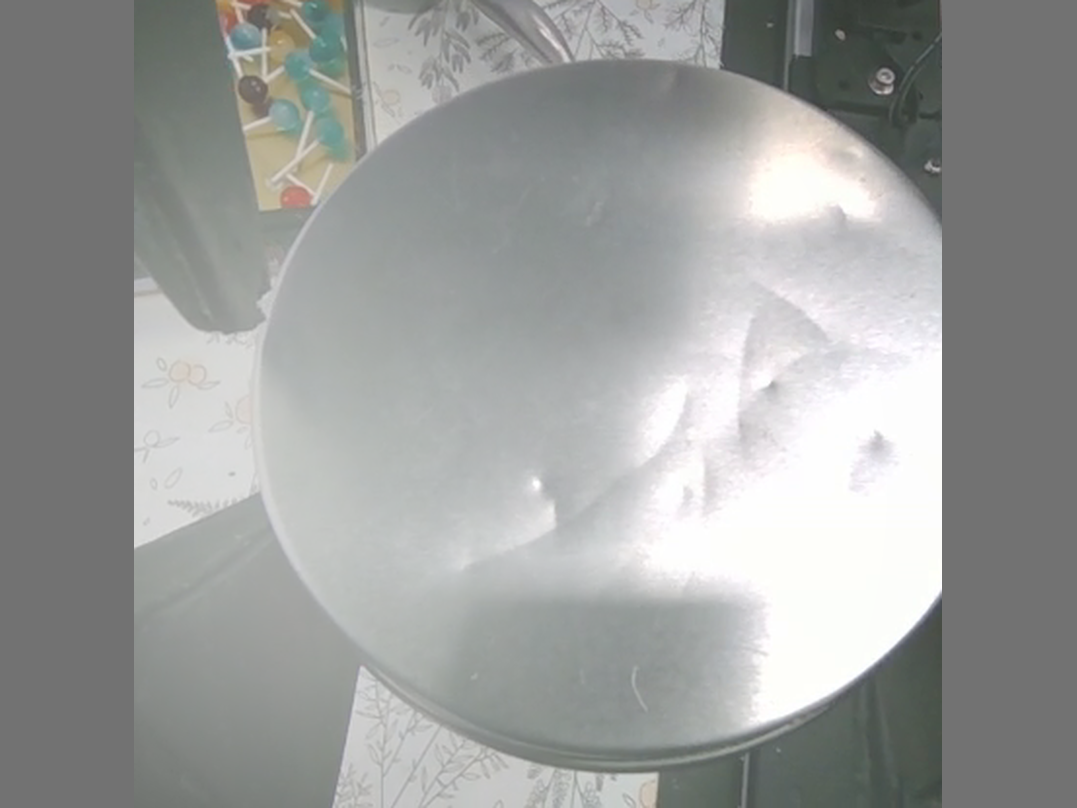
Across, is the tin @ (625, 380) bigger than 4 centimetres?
yep
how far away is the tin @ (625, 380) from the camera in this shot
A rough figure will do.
9 centimetres
